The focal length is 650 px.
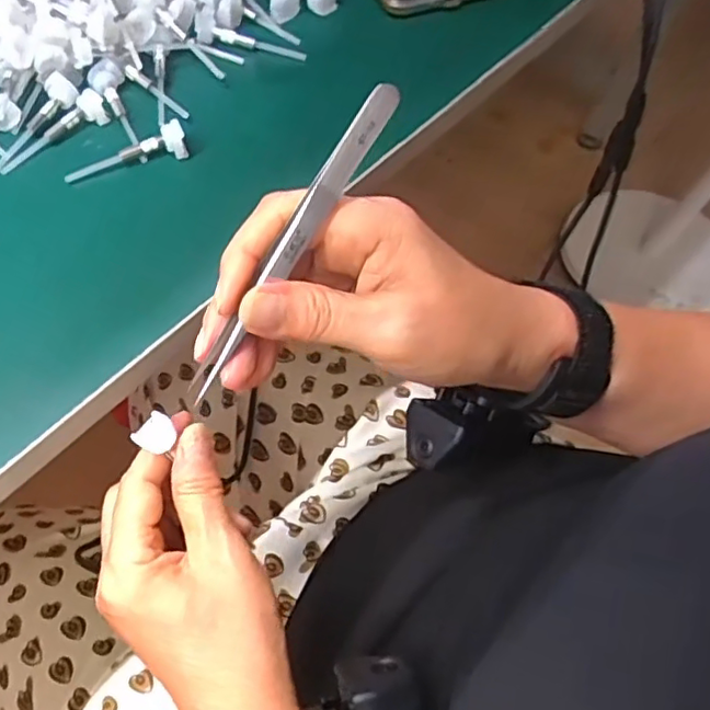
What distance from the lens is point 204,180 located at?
1.141 feet

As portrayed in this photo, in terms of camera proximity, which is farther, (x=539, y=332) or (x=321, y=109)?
(x=321, y=109)

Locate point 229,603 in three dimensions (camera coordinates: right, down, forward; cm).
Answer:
(-5.0, 9.5, 24.2)

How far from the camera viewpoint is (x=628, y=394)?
32.6 cm

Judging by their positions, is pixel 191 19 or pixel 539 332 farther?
pixel 191 19

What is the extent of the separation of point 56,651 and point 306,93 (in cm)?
39.5

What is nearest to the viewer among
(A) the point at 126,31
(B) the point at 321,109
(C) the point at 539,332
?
(C) the point at 539,332

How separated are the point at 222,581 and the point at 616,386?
19.6 cm

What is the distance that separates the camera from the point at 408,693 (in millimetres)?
273

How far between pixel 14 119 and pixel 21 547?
323mm

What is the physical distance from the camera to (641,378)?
322 mm

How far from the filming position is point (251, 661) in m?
0.24

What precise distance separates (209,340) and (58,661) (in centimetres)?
29.6

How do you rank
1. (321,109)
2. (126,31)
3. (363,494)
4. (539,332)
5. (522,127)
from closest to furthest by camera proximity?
(539,332) → (126,31) → (321,109) → (363,494) → (522,127)

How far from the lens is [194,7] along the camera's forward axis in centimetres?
36.9

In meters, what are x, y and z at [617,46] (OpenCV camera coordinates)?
(0.415, -0.511, 1.214)

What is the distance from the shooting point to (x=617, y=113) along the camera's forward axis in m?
1.36

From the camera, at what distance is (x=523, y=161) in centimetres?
142.9

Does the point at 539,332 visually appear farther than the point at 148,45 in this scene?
No

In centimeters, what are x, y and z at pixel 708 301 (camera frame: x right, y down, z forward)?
(59.6, -9.0, 129.8)

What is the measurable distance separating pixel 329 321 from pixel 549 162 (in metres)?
1.32

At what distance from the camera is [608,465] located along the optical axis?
395 millimetres

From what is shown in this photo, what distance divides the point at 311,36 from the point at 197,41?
6.9cm
